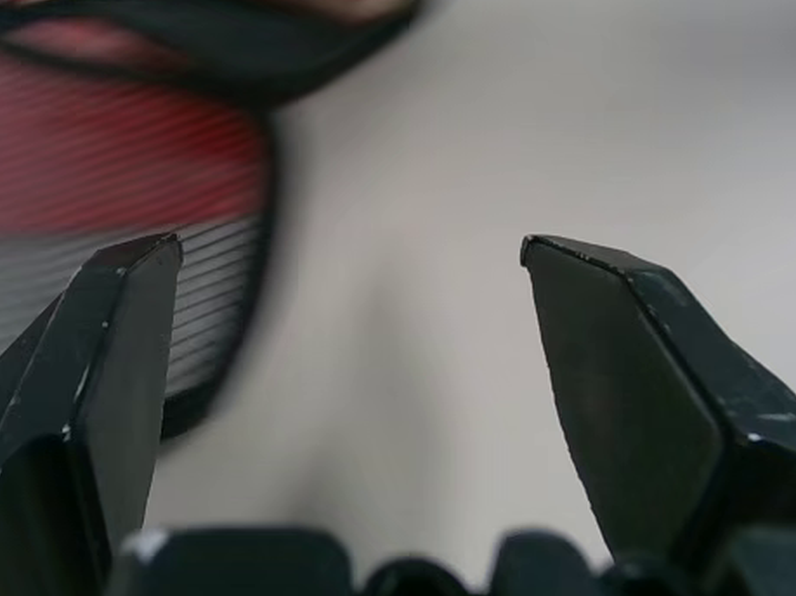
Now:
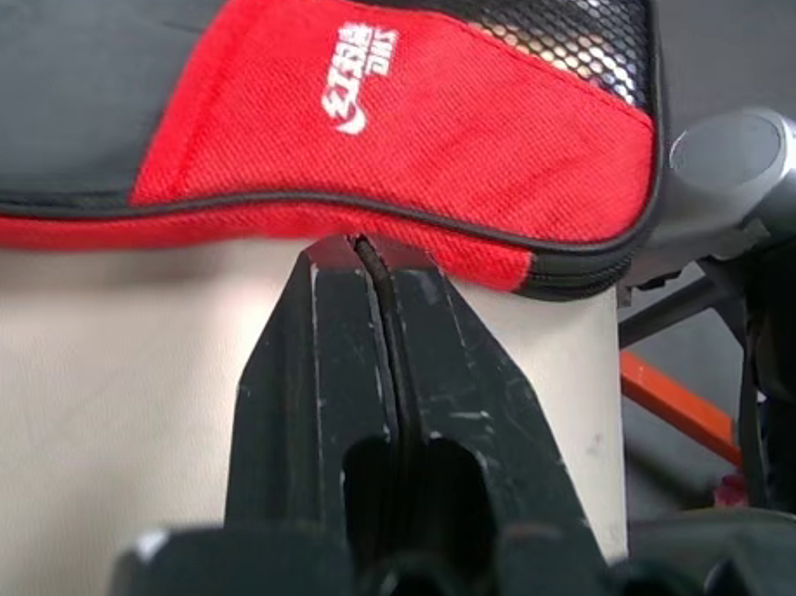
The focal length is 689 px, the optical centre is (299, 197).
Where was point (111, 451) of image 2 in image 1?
out of view
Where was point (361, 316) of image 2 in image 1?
on the gripper
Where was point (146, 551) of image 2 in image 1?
on the gripper
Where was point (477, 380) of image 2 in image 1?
on the gripper
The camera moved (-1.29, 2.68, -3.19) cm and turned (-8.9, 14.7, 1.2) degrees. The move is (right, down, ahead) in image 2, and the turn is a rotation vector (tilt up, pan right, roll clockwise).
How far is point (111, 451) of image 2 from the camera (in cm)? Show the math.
In image 1: out of view, so can't triangulate
Depth ≈ 15.2 cm
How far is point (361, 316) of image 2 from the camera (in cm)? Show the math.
In image 1: it moves with the camera, so can't triangulate
Depth ≈ 7.1 cm
